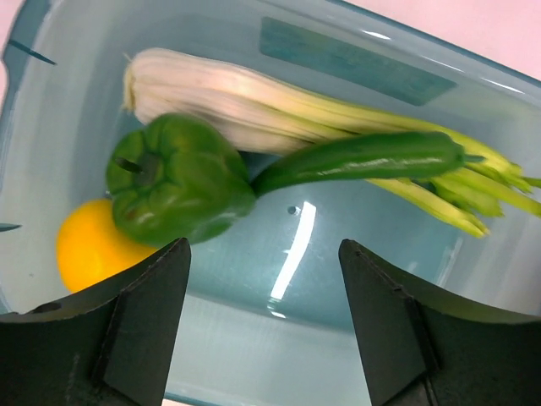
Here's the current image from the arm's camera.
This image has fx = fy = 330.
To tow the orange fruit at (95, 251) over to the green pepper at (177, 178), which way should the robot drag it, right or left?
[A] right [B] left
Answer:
A
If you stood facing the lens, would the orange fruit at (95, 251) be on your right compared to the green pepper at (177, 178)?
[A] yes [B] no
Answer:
A
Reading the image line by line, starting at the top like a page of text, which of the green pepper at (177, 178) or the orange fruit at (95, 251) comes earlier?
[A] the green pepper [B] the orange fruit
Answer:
A
